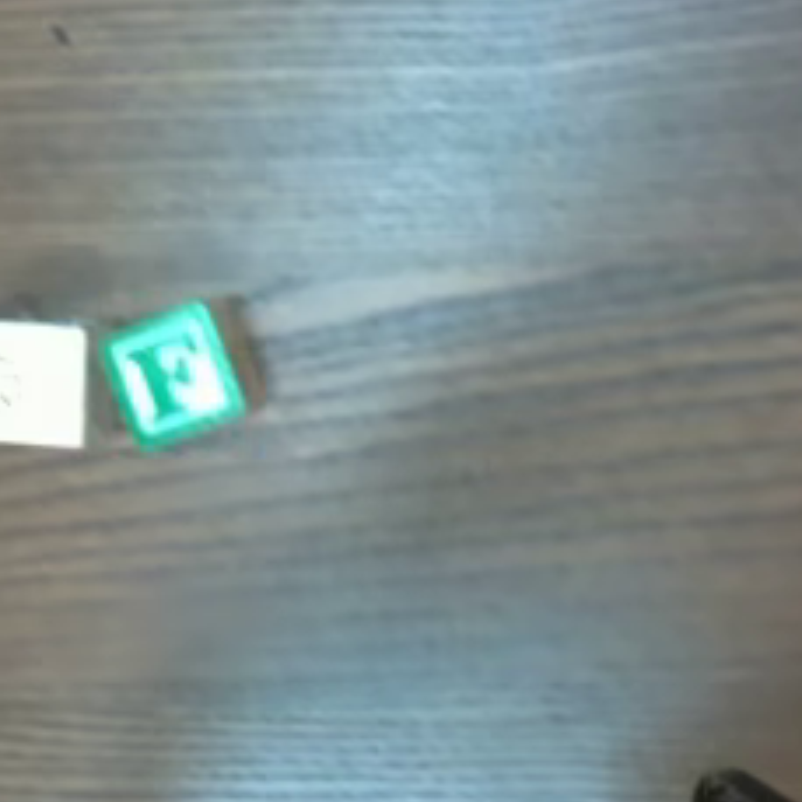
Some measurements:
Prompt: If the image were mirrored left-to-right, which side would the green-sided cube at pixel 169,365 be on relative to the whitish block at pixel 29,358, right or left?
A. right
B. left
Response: B

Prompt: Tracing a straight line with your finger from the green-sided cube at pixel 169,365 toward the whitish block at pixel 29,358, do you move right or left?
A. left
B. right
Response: A

